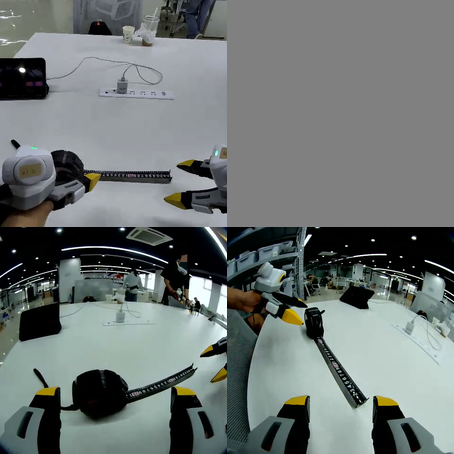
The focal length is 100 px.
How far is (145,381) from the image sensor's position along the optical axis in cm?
22.0

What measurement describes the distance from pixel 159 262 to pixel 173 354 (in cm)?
604.2

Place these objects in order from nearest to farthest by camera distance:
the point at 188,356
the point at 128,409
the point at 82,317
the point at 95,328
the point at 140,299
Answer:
the point at 128,409 → the point at 188,356 → the point at 95,328 → the point at 82,317 → the point at 140,299

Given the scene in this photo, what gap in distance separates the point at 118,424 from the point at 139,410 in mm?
51

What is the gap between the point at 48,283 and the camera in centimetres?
405.8

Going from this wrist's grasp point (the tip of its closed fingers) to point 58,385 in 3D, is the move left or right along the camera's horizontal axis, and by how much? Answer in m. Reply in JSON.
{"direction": "left", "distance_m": 0.140}

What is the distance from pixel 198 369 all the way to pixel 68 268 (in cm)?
628.8

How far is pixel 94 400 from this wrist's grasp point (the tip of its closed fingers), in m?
0.04

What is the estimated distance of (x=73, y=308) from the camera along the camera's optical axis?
76.4 centimetres

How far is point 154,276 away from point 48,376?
6.94 metres

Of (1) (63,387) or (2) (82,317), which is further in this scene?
(2) (82,317)

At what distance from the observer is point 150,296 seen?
219.25 inches

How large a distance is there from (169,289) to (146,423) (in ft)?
5.00

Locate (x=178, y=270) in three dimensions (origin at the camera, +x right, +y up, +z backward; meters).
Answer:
(0.945, 1.050, -0.957)

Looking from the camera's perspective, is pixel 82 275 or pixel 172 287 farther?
pixel 82 275

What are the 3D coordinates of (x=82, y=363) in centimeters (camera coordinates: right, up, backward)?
(-8.5, -6.3, -26.3)

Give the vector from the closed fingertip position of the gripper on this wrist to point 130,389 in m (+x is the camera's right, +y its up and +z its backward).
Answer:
(0.028, -0.048, -0.086)

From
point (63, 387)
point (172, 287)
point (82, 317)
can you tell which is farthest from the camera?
point (172, 287)

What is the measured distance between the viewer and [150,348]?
0.33 metres

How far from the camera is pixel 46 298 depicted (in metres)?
4.32

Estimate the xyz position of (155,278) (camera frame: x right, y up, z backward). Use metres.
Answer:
(2.613, 3.961, -5.017)

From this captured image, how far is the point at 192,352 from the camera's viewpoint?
1.037 ft

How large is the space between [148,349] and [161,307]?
0.88 m

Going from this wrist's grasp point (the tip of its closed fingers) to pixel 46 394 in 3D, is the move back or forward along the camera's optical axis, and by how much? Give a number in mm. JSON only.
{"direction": "back", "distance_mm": 41}

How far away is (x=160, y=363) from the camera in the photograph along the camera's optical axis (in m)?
0.27

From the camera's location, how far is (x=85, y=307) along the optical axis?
0.79m

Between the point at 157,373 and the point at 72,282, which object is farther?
the point at 72,282
